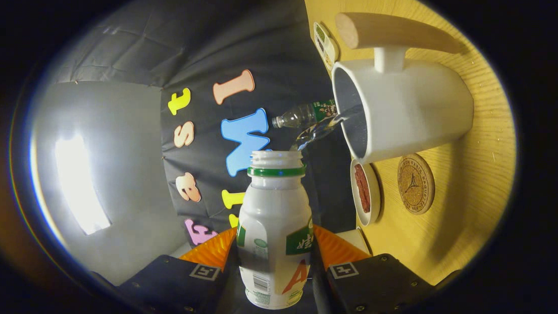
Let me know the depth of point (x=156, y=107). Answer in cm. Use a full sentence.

Point (x=156, y=107) has a depth from the camera of 110.8 cm.

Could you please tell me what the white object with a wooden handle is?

It is a white mug or pitcher with a wooden handle.

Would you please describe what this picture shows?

A gripper holds a white bottle with a green ring near a white mug with a wooden handle, with a light wood surface, a clear bottle, and colorful letters on a dark cloth also in view.

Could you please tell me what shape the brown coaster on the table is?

The brown coaster is round.

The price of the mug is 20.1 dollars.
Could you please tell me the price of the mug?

The price of the mug is 20.1 dollars.

